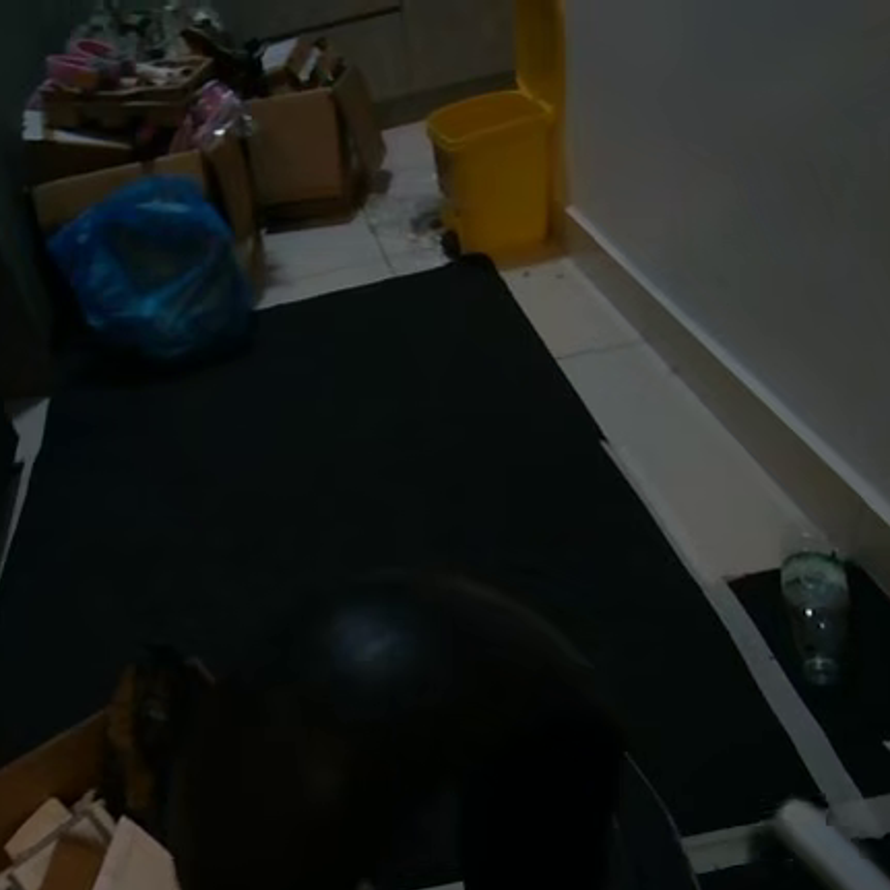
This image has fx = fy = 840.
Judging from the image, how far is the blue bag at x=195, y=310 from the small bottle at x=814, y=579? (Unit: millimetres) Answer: 1070mm
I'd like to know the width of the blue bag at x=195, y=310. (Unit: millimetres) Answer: 294mm
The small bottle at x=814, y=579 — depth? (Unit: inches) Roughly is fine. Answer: 35in
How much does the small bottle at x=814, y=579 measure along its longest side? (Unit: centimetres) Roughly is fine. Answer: 15cm
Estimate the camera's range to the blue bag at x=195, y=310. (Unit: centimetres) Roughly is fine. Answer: 151cm
